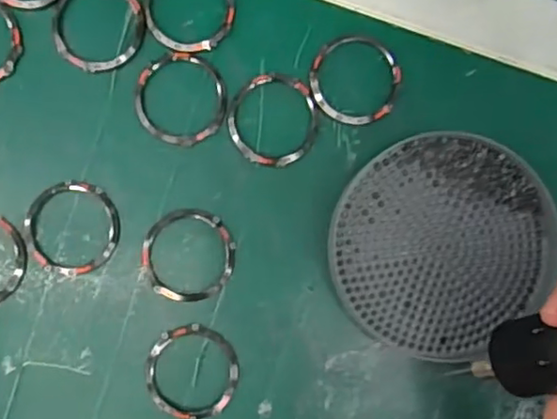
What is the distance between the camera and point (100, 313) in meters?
0.315

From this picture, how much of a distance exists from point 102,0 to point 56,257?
0.446ft

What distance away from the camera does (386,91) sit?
0.340 meters

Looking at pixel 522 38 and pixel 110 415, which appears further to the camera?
pixel 522 38

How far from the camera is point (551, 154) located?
34.8cm

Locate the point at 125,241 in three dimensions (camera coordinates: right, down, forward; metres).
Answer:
(-0.080, 0.017, 0.320)

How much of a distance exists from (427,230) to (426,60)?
0.297 feet

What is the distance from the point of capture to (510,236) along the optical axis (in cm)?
33.2

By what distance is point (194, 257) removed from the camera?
12.69 inches

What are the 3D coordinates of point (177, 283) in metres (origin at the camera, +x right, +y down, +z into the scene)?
(-0.053, 0.039, 0.321)

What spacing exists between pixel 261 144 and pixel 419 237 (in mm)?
96

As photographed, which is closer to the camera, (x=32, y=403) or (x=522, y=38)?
(x=32, y=403)

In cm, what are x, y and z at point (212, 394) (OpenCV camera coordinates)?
(-3.4, 9.6, 31.5)

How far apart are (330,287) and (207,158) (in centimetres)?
9.3

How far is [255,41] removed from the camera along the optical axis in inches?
13.31

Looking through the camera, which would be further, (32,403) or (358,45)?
(358,45)

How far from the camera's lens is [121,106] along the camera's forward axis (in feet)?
1.071

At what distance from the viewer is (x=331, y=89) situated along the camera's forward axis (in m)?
0.338

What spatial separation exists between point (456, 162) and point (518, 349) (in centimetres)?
11.0

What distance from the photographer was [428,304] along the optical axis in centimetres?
32.6

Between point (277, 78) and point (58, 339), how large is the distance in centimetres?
17.9
